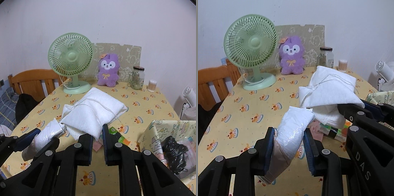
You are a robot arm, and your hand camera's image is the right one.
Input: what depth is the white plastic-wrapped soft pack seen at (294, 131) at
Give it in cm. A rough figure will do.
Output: about 11 centimetres
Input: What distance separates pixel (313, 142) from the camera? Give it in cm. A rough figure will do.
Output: about 9 centimetres
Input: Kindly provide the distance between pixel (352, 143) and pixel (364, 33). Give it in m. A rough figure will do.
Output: about 0.87 metres
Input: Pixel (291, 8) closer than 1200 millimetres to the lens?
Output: yes
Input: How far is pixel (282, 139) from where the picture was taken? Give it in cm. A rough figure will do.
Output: about 10 centimetres
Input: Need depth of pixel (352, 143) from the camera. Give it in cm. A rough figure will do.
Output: about 6 centimetres
